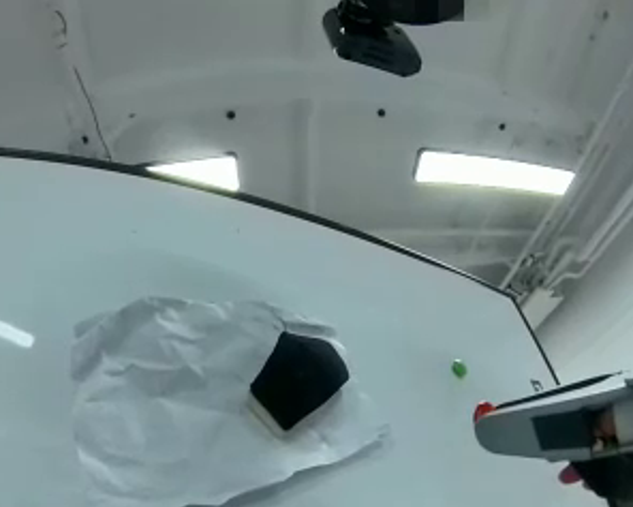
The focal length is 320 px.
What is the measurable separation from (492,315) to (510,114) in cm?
260.0

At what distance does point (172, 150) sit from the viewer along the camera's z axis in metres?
2.484

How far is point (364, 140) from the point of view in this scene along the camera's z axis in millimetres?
2673

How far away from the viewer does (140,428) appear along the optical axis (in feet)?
0.714

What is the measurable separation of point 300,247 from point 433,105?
2498mm

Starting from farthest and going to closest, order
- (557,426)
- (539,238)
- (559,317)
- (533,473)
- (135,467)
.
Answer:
(559,317)
(539,238)
(533,473)
(135,467)
(557,426)

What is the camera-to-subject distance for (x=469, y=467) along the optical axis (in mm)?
333

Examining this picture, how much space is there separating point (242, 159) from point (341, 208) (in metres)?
0.947

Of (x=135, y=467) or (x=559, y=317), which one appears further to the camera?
(x=559, y=317)

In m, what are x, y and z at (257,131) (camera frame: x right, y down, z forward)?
(-0.445, -0.937, 2.539)

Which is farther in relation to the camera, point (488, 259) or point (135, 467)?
point (488, 259)

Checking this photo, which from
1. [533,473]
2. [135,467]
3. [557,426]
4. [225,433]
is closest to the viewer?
[557,426]

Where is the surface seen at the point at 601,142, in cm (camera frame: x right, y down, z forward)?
(234.6, -113.8, 225.9)

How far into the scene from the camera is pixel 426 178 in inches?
75.32

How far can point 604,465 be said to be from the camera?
0.385 ft

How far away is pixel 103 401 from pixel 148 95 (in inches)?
100.07

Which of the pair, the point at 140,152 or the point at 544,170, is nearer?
the point at 544,170

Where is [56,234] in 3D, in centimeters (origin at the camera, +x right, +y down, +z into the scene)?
(-30.3, -4.1, 34.2)

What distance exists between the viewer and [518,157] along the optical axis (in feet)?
9.180

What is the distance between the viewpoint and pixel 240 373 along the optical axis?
303 mm

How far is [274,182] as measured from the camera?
281.5 centimetres

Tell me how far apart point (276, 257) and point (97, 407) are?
310 mm

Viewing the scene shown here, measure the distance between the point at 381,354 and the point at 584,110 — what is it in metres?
3.503
